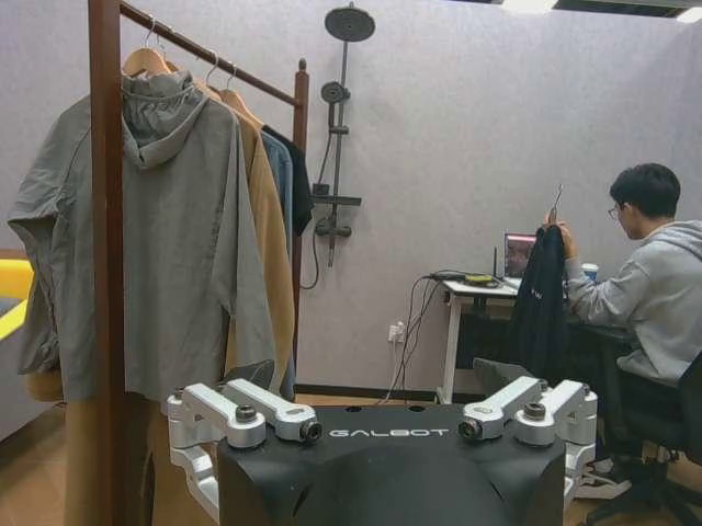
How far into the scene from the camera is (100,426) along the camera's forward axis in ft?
2.913

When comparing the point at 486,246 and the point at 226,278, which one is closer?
the point at 226,278

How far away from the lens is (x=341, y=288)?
2.436 meters

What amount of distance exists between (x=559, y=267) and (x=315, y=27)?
5.842ft

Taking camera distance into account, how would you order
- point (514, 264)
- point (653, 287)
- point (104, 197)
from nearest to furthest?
point (104, 197) → point (653, 287) → point (514, 264)

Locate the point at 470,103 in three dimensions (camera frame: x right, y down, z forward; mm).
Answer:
(631, -889, 2323)

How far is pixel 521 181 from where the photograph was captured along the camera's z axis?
237.7 cm

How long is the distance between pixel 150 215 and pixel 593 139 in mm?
2351

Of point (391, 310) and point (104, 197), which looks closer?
point (104, 197)

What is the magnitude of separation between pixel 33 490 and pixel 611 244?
9.477ft

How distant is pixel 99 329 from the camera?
864 mm

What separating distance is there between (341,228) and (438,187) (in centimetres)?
57.3

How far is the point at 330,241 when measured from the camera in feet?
7.679

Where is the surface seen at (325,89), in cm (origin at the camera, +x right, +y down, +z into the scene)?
(-13.3, -87.2, 210.0)

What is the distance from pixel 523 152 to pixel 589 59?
59.4cm

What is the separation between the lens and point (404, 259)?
242.1 centimetres

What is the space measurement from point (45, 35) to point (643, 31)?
315.3 cm

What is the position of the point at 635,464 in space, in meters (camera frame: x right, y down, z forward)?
(1.113, 0.769, 1.692)

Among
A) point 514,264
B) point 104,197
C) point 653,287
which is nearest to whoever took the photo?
point 104,197

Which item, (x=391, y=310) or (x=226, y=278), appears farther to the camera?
(x=391, y=310)

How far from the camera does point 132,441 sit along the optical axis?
3.330 feet

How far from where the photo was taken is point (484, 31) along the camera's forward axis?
7.479 feet

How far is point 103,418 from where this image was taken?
2.892ft
